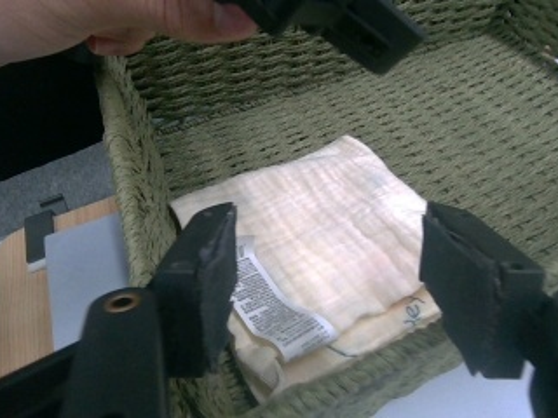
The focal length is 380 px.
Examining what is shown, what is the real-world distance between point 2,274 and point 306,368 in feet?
0.790

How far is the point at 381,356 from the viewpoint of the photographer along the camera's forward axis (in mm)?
94

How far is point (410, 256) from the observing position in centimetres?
20.4

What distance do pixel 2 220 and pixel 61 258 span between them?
1.119 metres

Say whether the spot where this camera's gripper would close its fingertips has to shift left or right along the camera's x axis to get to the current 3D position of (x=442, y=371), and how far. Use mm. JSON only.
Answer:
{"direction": "right", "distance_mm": 68}

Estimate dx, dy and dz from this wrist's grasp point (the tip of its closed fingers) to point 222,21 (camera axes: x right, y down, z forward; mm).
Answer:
(-33, -72, 17)

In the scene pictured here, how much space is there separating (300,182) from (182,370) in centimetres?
17.9

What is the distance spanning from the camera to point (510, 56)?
354 mm

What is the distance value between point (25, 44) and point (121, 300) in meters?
0.136

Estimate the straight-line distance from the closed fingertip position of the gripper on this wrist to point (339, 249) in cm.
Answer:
10.6

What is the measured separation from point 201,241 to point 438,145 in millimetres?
258

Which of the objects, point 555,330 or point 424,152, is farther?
point 424,152

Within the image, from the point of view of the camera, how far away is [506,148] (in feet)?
0.930

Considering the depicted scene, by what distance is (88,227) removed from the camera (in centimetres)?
28.0

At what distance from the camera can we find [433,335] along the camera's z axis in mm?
84

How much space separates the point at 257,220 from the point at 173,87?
139 millimetres

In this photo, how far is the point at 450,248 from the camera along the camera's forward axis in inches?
3.30

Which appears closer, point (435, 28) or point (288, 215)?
point (288, 215)

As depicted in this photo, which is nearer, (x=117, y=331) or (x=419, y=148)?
(x=117, y=331)

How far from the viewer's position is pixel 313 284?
0.205m

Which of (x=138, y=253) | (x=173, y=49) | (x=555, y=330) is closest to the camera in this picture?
(x=555, y=330)

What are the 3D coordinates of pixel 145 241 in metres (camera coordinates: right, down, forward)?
(-0.044, 0.011, 0.128)

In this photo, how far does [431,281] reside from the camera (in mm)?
94

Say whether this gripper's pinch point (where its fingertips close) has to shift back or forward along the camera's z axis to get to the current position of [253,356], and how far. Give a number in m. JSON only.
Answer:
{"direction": "forward", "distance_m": 0.074}

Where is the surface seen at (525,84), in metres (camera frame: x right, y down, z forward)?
(0.222, -0.112, 0.328)

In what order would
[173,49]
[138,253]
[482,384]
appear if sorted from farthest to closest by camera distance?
[173,49]
[482,384]
[138,253]

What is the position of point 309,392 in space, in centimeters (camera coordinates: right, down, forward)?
(0.7, 4.4, 9.0)
